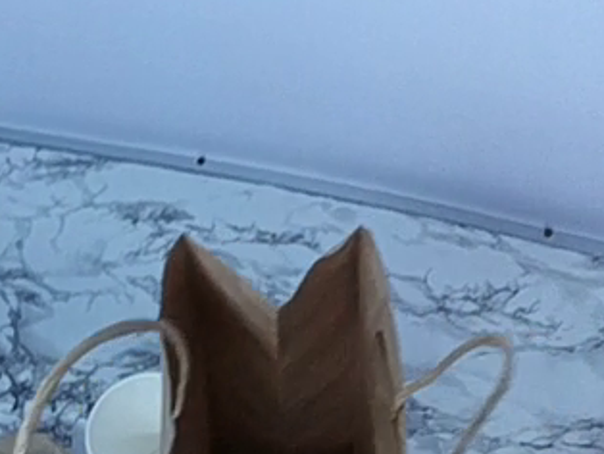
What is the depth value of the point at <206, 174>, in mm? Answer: 782 mm
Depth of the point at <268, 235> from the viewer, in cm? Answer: 70.1 cm
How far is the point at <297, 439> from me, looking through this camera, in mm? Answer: 410 mm
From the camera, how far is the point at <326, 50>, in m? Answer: 0.630 m
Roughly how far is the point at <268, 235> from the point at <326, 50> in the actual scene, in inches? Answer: 7.9 in
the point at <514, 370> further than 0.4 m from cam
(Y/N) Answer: Y
